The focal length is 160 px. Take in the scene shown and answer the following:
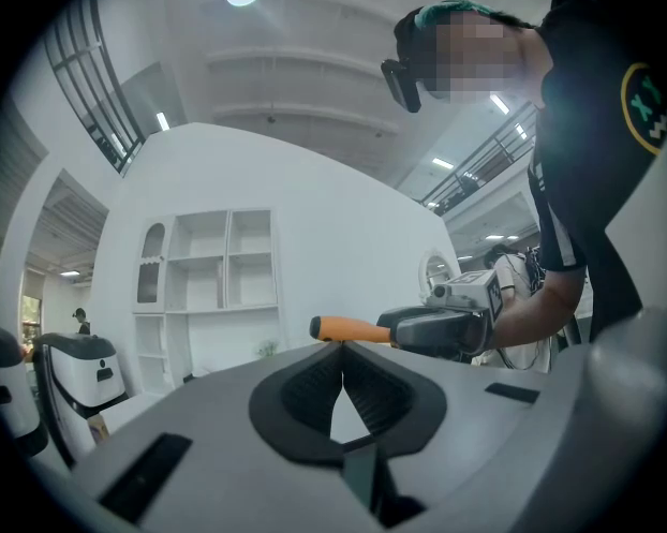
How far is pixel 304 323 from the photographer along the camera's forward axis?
1.069 metres

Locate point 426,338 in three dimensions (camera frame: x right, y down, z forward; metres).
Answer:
(0.101, 0.079, 0.155)

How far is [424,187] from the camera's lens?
5.761 metres

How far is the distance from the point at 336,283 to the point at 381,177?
229.80 inches

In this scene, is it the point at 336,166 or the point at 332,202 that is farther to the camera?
the point at 336,166

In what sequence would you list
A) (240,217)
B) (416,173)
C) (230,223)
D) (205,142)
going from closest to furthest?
1. (230,223)
2. (240,217)
3. (205,142)
4. (416,173)

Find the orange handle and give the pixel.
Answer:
(351, 329)

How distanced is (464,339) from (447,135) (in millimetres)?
6517

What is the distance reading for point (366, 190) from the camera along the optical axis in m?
1.613

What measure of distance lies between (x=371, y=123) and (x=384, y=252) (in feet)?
14.890

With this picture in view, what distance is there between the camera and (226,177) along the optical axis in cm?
120.2

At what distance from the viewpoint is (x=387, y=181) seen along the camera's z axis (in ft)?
18.838

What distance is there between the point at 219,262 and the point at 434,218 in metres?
2.298

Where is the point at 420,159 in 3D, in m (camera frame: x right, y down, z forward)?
(3.142, -3.847, 4.730)

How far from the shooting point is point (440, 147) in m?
4.123

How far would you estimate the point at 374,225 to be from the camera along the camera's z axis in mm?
1493

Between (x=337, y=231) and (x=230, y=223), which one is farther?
(x=337, y=231)

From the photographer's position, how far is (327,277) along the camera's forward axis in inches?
47.85
